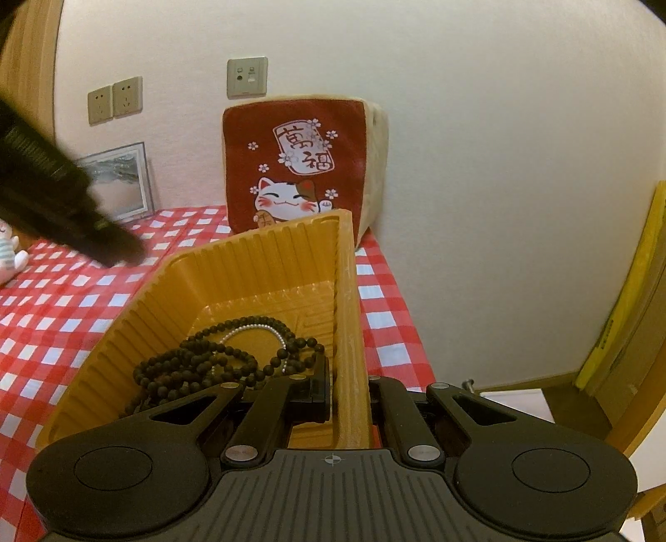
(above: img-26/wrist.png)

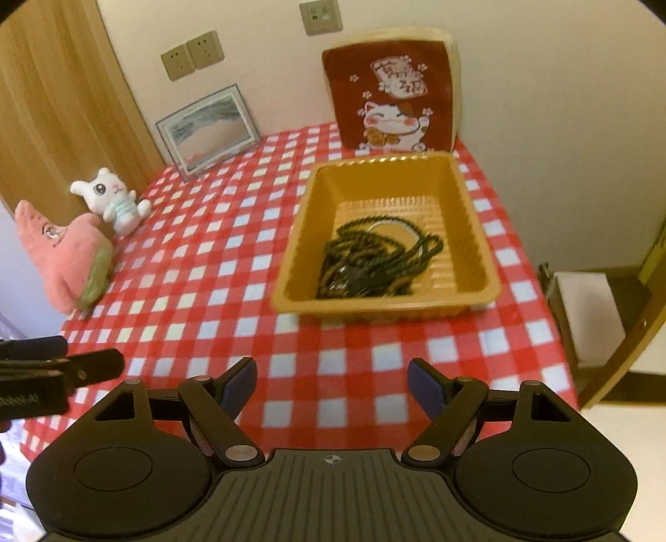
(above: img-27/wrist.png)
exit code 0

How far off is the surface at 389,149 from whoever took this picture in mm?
551
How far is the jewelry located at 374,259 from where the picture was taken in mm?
350
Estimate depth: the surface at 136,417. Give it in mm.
62
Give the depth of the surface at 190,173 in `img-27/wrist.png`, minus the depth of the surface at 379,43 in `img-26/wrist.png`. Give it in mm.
164
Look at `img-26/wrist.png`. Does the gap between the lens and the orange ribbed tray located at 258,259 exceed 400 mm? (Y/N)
N.
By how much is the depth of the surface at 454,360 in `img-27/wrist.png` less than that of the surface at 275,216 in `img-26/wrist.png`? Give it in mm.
188
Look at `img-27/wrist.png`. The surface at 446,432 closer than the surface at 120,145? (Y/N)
Y.
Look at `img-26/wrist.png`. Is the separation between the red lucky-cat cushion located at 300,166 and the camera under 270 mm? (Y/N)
N.
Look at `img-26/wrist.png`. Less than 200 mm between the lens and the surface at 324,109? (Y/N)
N.
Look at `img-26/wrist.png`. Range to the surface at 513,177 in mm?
657
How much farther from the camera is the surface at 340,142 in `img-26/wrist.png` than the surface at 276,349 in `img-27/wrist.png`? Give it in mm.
52
